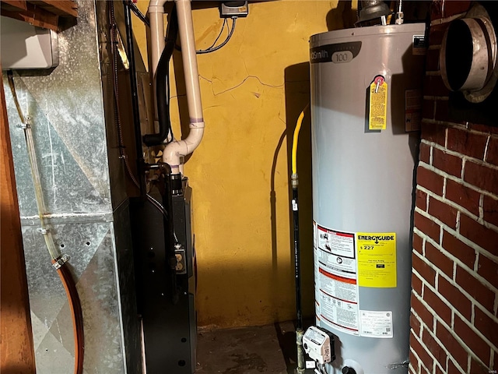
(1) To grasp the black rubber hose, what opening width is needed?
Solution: Around 5 centimetres across.
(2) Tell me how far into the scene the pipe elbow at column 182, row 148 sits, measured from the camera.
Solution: About 270 centimetres from the camera.
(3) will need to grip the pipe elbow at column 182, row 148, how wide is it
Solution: Approximately 7 centimetres.
